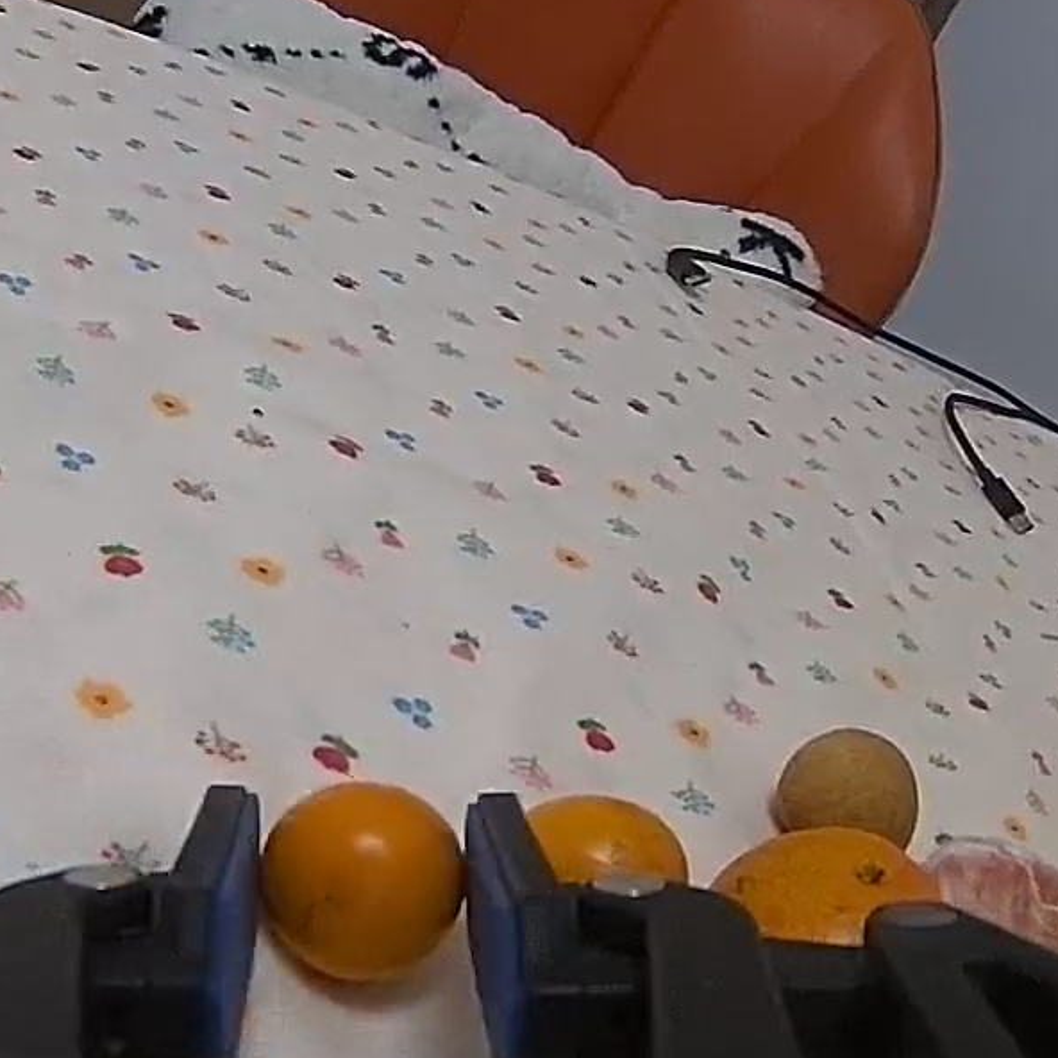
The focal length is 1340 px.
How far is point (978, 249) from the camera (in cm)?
152.5
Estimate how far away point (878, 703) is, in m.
0.287
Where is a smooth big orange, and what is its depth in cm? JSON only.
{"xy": [805, 885], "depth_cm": 16.9}
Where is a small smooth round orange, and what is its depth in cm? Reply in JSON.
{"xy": [358, 862], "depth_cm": 15.2}
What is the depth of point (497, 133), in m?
0.818
